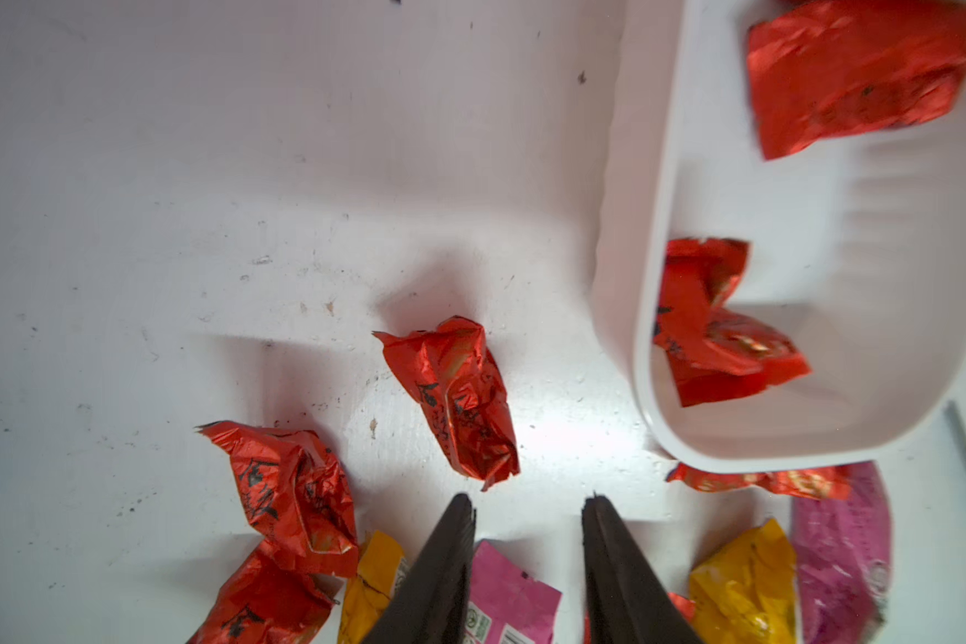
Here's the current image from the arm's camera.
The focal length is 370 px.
[request] Figure out the distance from the fingertips to the crumpled red sachet seen at (454, 400). Report lengths in mm. Answer in JSON.
[reply] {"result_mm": 75}
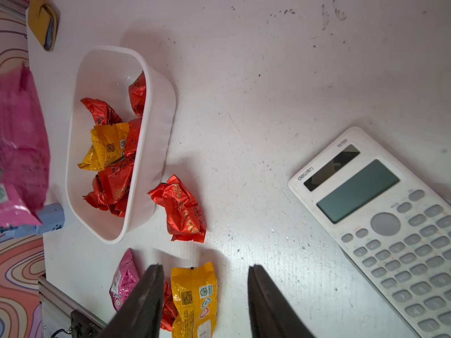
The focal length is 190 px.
[request] Figure out the distance from the fingertips to the calculator seen at (404, 222). Report lengths in mm. Answer in JSON.
[reply] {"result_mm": 166}
